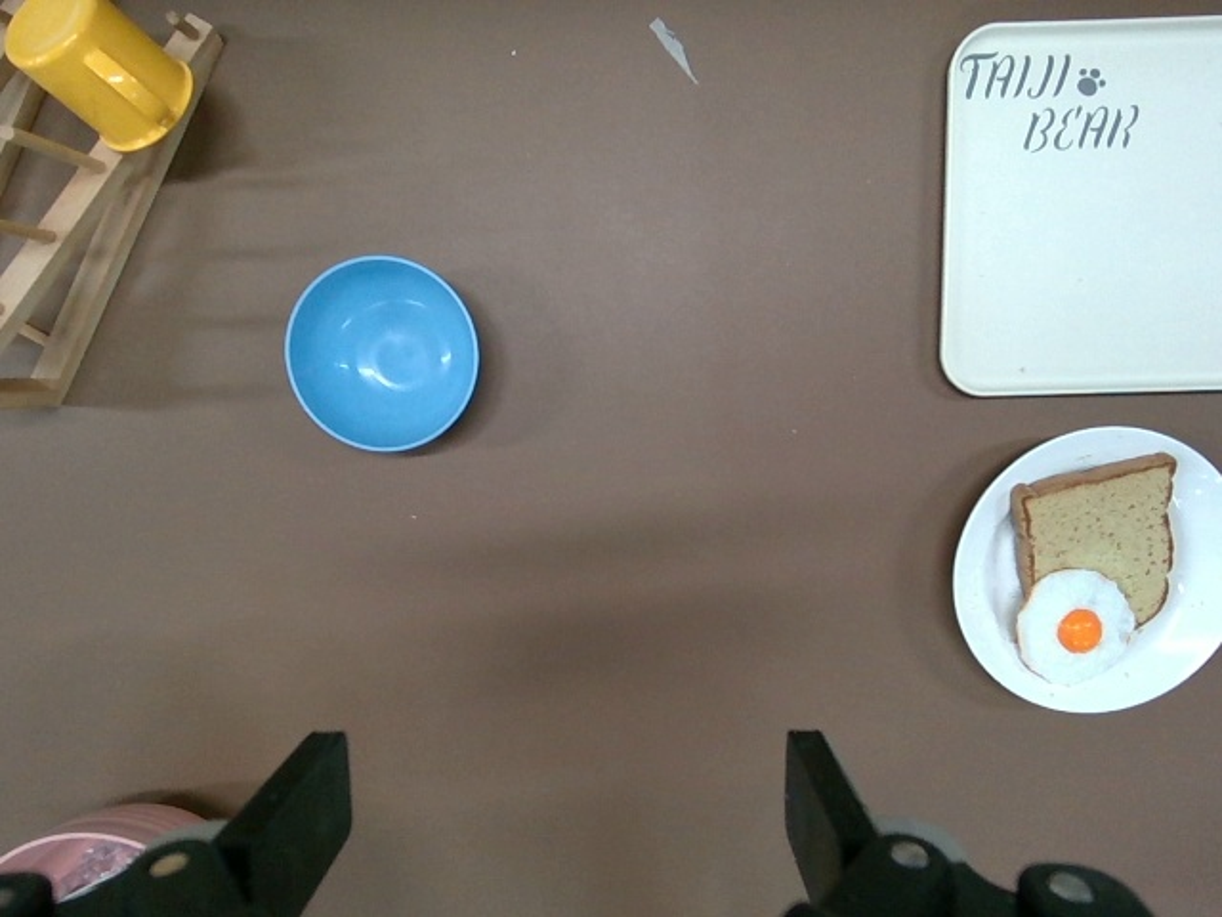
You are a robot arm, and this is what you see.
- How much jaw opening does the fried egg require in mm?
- Close to 78 millimetres.
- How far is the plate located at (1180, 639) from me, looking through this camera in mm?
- Looks like 563 millimetres.
